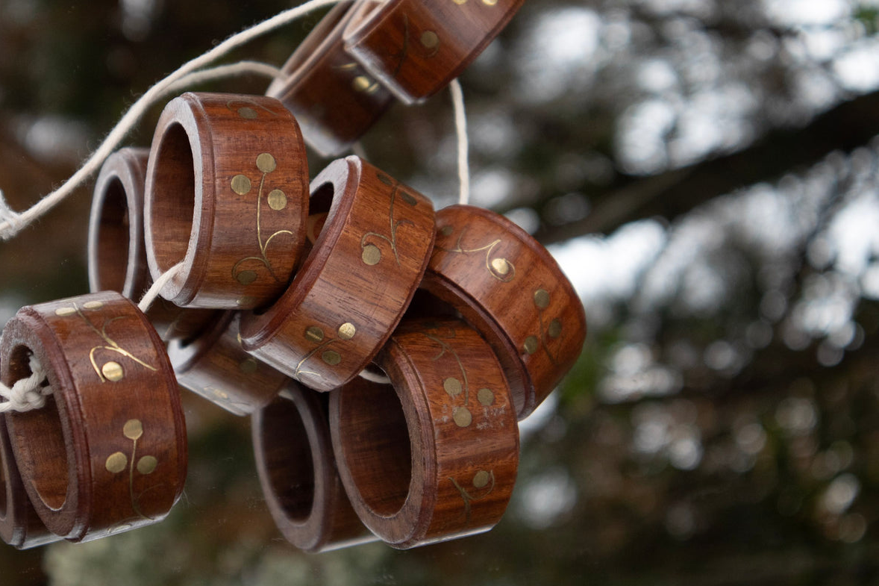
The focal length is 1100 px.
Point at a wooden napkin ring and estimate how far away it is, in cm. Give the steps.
Pixel: (95, 416)
Opposite edges: (74, 298), (117, 531)
Size in pixels = sqrt((117 - 74)^2 + (531 - 298)^2) = 237 px
Physical size ≈ 4.5 cm
Distance = focal length * physical size / size in pixels = 1100 * 4.5 / 237 = 20.9 cm
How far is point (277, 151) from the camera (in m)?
0.218
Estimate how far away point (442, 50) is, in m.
0.249
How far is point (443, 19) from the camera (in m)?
0.245
